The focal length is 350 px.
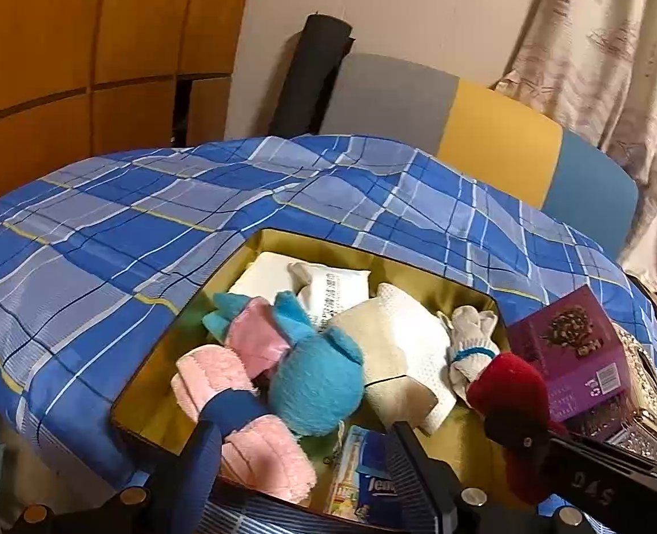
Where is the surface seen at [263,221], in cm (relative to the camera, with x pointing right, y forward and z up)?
(-9.1, 49.0, 6.6)

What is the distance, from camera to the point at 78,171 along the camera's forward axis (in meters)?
0.576

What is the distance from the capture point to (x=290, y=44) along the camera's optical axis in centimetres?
121.6

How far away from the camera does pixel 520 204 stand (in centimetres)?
93.0

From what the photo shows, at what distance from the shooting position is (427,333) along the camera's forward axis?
31.2 centimetres

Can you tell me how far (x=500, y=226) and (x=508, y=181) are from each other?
338 mm

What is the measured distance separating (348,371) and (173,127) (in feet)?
3.946

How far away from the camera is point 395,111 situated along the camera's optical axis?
102.1cm

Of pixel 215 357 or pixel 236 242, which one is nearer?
pixel 215 357

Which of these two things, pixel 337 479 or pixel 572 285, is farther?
pixel 572 285

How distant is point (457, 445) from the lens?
24.6 centimetres

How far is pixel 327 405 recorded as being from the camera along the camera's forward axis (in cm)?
20.0

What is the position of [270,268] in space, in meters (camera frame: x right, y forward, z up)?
(-0.060, 0.359, -0.001)

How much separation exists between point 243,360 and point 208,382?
40 millimetres

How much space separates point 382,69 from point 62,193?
0.966m

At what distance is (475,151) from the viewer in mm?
984

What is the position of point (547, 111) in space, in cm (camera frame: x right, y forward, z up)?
(79.6, 101.8, 60.8)

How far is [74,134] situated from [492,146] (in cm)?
116.5

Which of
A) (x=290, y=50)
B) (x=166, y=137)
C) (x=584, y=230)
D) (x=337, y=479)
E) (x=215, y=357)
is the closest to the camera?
(x=337, y=479)

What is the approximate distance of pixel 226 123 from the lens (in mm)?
1427

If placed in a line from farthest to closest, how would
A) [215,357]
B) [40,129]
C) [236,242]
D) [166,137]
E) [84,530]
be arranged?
[166,137], [40,129], [236,242], [215,357], [84,530]

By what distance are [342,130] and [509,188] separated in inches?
21.71

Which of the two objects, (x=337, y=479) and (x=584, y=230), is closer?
(x=337, y=479)
